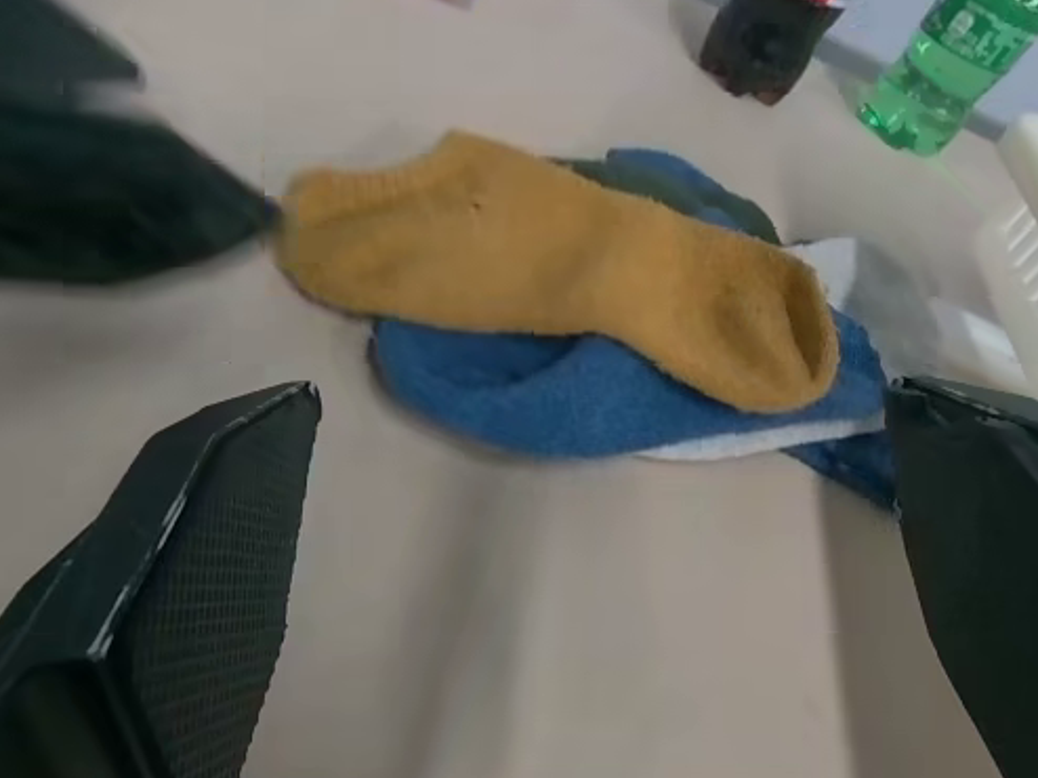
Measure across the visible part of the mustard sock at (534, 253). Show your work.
Real size ≈ 16.8 cm
Opposite edges: (289, 192), (833, 329)
Apparent size = √((833 - 289)² + (329 - 192)²) = 561 px
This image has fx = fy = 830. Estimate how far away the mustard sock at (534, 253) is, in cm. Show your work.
Distance from the camera = focal length × real size / apparent size = 830 × 16.8 / 561 = 24.9 cm
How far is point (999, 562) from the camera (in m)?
0.07
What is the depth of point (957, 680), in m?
0.08
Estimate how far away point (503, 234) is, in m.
0.25
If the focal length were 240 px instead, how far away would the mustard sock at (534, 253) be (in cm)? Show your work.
Distance from the camera = focal length × real size / apparent size = 240 × 16.8 / 561 = 7.2 cm
